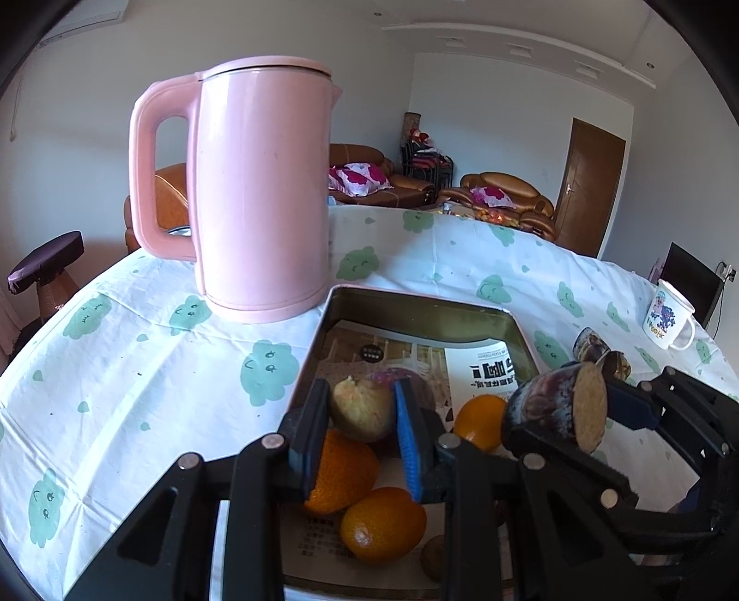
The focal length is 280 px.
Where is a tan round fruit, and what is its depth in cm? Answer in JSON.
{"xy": [363, 405], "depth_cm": 10.3}
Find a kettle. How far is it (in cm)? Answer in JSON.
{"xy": [257, 115], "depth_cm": 15.7}
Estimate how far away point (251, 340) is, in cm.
22.6
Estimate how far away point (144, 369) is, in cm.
17.6
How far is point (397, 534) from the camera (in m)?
0.091
